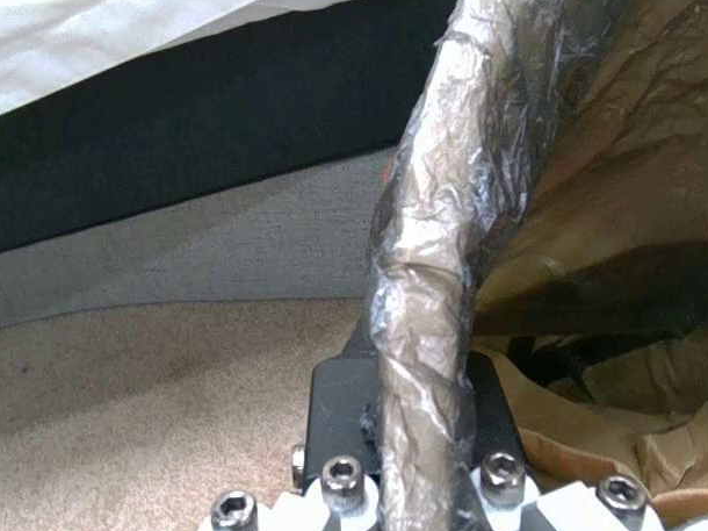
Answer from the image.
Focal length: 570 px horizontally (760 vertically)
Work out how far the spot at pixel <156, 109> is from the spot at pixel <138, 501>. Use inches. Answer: about 13.5 in
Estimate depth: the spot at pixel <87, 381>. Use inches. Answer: about 29.3 in
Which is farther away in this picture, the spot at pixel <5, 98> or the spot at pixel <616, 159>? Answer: the spot at pixel <5, 98>
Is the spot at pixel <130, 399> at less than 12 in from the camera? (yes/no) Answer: no
